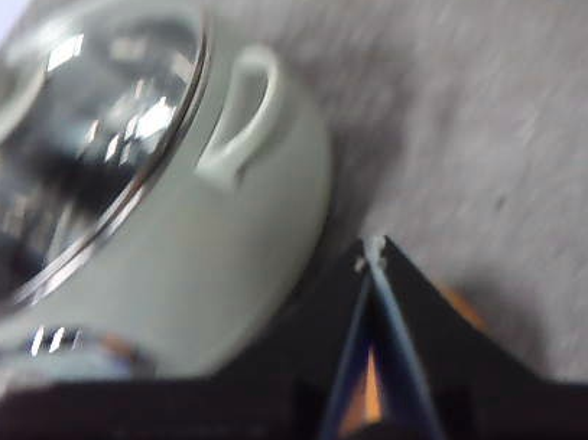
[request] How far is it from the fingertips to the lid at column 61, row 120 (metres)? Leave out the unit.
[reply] 0.352
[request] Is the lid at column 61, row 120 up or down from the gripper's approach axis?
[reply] down
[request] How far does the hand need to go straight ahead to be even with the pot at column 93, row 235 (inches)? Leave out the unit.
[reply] 5.4
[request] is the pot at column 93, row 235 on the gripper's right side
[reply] no
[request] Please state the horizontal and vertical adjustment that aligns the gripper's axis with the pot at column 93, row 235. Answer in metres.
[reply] left by 0.123 and down by 0.076
